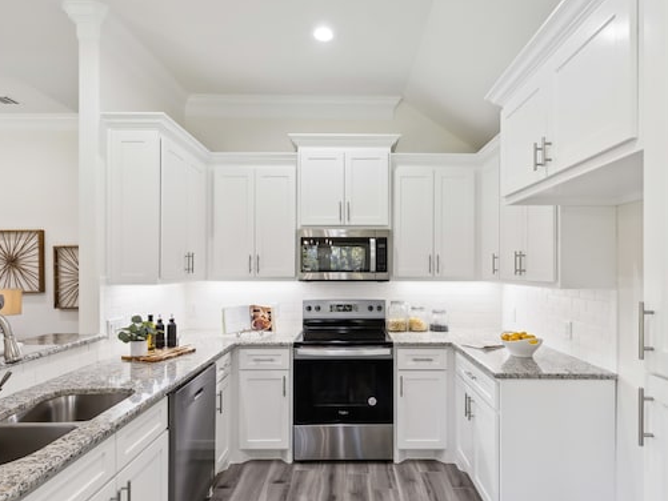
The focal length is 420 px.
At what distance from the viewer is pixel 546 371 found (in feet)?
7.34

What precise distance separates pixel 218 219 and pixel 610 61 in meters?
2.95

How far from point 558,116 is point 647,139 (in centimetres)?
54

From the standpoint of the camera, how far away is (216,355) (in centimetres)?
274

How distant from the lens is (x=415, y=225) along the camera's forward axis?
3.52 m

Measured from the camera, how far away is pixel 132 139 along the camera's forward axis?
8.65 feet

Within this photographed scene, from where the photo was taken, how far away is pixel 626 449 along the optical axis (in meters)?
2.04

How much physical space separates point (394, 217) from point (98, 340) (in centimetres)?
229

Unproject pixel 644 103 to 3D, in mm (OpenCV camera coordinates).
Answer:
(884, -418, 1179)

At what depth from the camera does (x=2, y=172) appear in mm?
4447

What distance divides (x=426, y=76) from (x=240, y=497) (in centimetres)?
329

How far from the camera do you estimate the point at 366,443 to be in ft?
10.2

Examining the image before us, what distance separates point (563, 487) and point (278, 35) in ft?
10.4

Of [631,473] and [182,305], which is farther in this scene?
[182,305]

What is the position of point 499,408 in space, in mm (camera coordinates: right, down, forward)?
(881, 840, 2209)

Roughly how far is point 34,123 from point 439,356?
15.0 feet

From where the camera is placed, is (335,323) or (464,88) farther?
(335,323)

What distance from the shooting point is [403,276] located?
352 cm

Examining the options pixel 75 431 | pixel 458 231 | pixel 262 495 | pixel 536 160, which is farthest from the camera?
pixel 458 231

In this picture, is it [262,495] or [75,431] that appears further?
[262,495]

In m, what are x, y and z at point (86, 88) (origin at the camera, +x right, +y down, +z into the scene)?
(-1.45, -0.95, 2.52)

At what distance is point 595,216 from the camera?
227 centimetres

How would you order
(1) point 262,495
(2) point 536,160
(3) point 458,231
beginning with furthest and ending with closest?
(3) point 458,231 > (1) point 262,495 > (2) point 536,160
